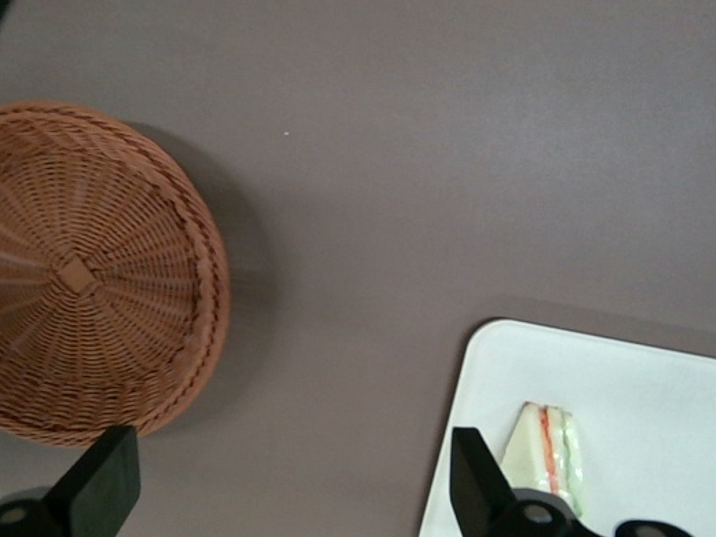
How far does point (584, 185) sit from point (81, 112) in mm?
403

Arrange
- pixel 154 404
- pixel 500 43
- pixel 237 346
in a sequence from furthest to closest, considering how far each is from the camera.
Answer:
pixel 237 346 → pixel 154 404 → pixel 500 43

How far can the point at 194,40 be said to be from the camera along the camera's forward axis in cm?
43.2

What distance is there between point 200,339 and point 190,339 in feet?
0.097

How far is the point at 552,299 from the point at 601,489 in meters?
0.193

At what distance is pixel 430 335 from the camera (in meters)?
0.482

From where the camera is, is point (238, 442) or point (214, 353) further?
point (238, 442)

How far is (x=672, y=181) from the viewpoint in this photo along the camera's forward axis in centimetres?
44.6

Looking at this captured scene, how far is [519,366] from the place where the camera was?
0.482 meters

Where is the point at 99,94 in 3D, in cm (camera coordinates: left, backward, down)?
(22.0, -44.3, -14.8)

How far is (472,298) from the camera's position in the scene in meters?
0.473

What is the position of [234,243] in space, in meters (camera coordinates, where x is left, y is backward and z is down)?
(0.109, -0.468, -0.022)

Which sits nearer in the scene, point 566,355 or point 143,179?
point 143,179

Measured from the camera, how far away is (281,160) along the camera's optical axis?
0.451 metres

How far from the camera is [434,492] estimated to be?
20.08 inches

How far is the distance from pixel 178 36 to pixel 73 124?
0.112 m

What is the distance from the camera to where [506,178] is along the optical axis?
0.449 meters

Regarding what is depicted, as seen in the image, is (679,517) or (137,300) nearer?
(137,300)

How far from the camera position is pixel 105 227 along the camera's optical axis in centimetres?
45.0

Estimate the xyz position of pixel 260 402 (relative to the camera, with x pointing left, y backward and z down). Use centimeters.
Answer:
(9.2, -50.2, 12.7)

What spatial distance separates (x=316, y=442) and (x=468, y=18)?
1.298 feet

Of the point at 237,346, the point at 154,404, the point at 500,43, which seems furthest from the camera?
the point at 237,346

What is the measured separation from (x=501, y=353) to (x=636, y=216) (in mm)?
161
